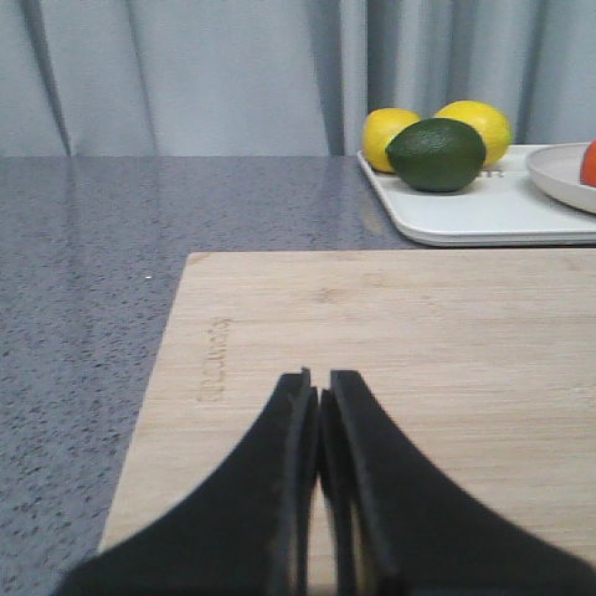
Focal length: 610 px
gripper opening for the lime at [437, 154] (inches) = 3.3
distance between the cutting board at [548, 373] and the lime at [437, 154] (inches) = 11.3
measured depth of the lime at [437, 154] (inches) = 20.3
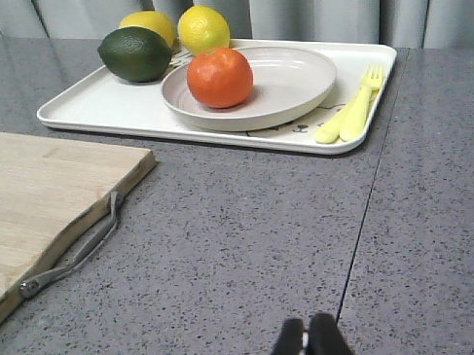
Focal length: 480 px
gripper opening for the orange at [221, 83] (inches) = 2.7
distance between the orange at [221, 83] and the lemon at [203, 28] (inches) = 6.4
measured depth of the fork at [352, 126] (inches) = 18.7
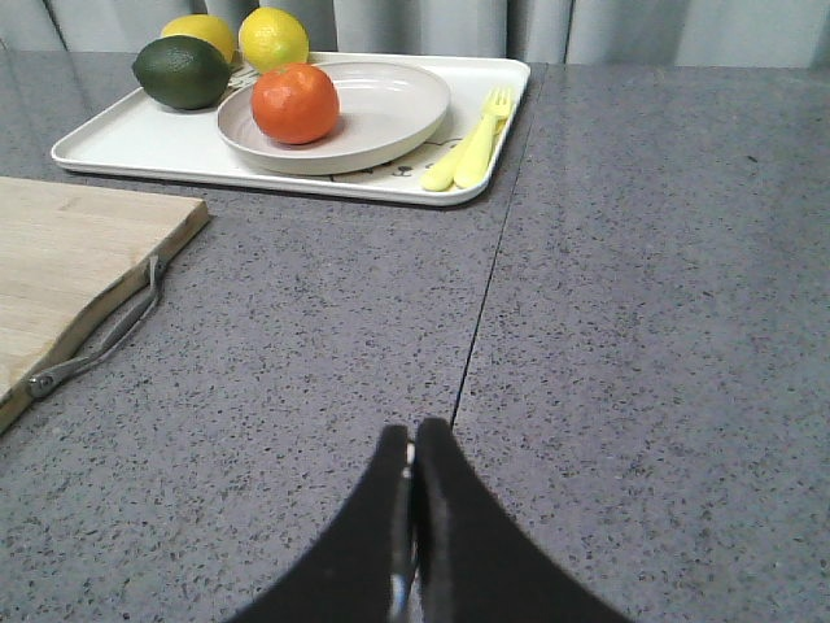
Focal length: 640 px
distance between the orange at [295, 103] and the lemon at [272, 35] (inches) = 6.4
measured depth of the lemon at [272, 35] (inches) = 24.5
